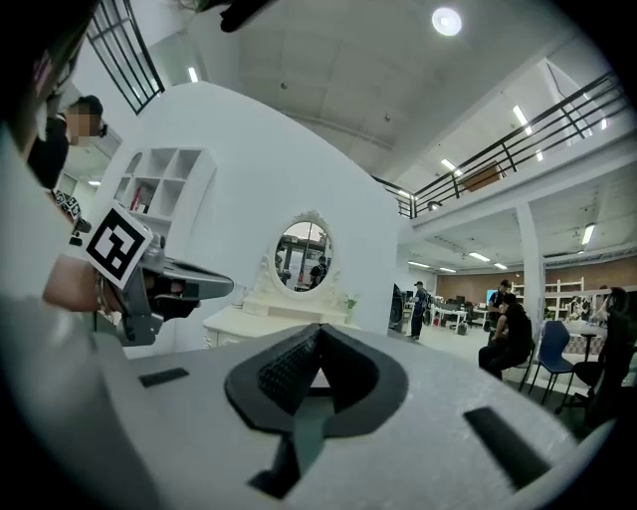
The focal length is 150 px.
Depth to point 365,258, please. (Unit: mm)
1304 mm
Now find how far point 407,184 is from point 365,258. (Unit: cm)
541.0 cm
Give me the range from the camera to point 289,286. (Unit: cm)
114.2 cm
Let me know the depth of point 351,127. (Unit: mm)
4245 mm
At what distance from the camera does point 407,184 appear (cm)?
506.7 cm
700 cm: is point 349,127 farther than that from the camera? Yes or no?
no
